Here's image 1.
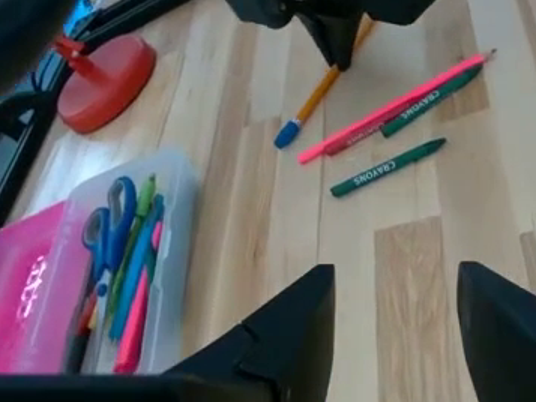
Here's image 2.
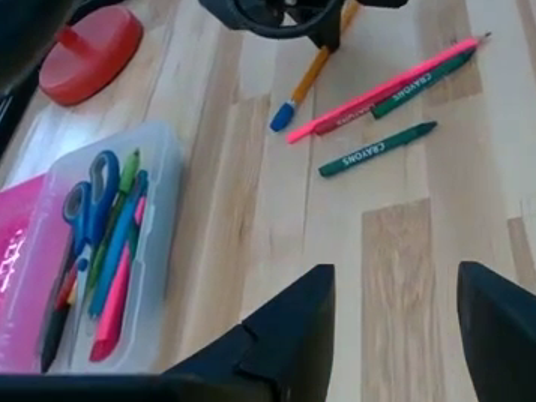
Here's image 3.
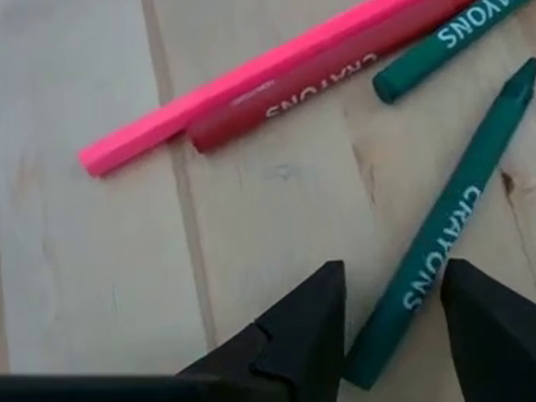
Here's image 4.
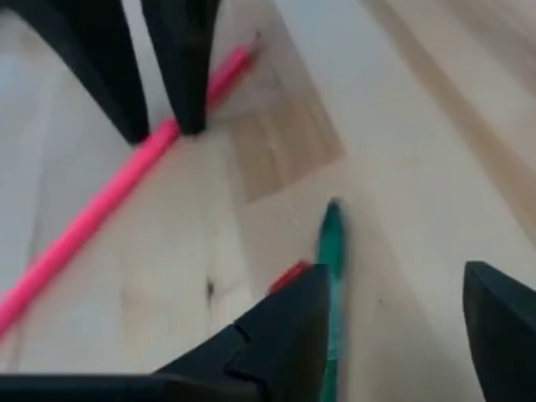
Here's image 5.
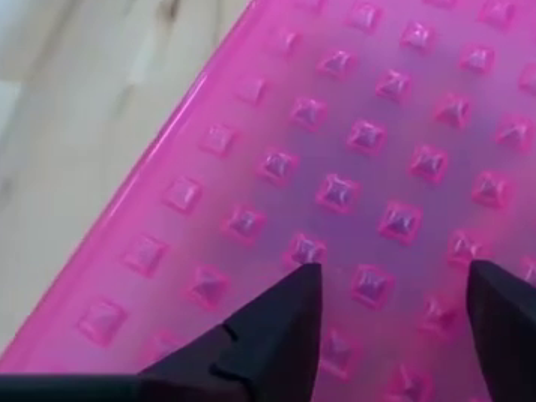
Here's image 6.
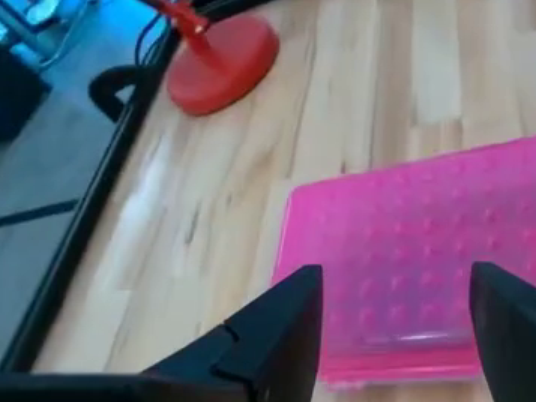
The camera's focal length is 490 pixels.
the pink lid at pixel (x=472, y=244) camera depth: 0.237 metres
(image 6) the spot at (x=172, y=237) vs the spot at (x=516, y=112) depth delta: 0.143 metres
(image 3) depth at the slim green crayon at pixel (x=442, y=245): 0.077 metres
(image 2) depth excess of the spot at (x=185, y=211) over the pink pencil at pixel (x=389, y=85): 0.064 metres
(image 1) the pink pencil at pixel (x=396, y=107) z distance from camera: 0.357 metres
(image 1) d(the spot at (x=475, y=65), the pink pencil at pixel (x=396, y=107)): 0.064 metres
